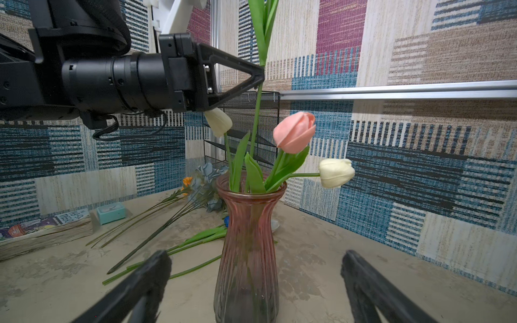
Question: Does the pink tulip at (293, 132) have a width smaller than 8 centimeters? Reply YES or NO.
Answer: YES

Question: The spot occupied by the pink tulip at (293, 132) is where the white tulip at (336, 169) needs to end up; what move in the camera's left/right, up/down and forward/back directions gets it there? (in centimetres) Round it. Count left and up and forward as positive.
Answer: (6, 3, -6)

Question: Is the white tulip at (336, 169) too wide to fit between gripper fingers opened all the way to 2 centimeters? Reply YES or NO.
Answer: YES

